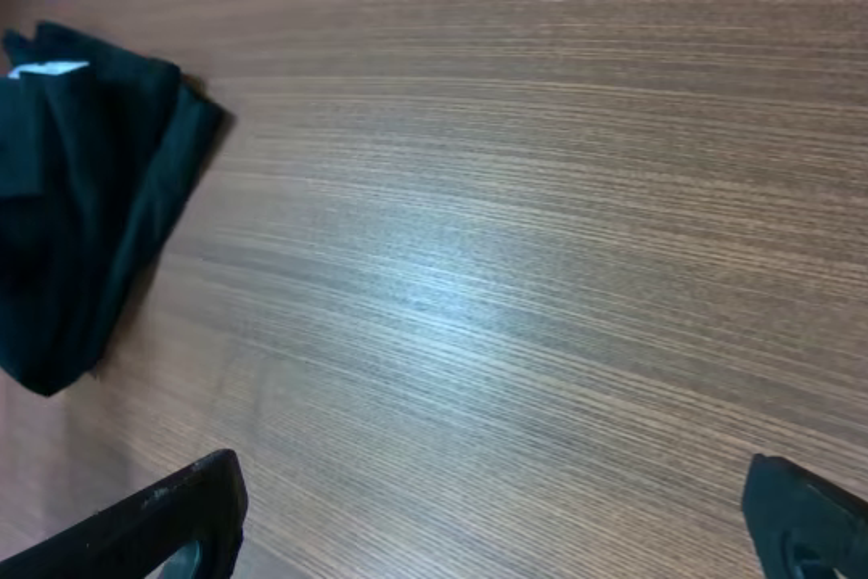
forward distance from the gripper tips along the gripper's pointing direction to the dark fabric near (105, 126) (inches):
12
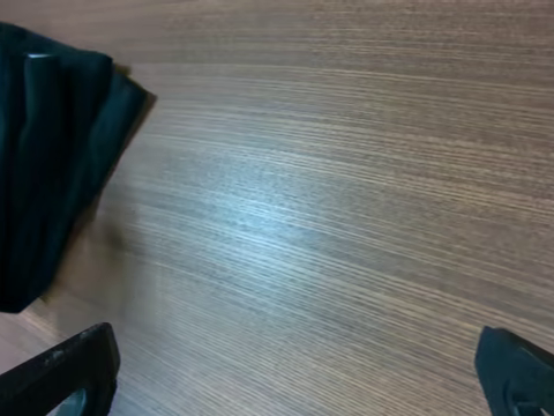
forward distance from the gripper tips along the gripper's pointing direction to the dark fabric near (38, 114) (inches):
12
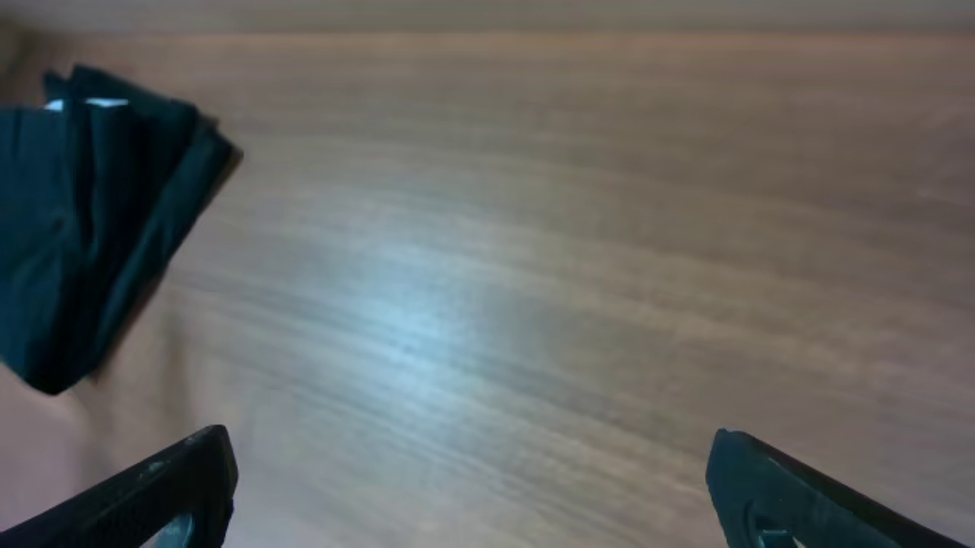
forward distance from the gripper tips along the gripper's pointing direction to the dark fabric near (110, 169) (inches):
12
